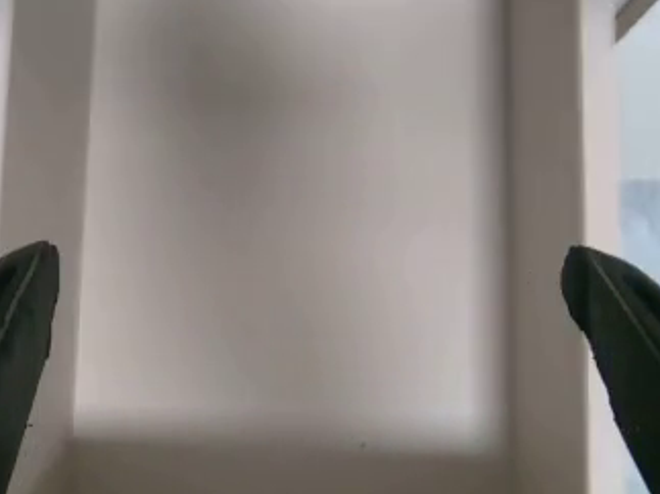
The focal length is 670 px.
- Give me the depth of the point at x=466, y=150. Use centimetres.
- 51.2 centimetres
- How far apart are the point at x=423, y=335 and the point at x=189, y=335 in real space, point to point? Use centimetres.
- 17.1 centimetres
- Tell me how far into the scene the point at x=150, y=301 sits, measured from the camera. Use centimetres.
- 49.0 centimetres
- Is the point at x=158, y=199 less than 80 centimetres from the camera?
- Yes
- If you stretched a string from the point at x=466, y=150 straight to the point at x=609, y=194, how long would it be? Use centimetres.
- 14.5 centimetres
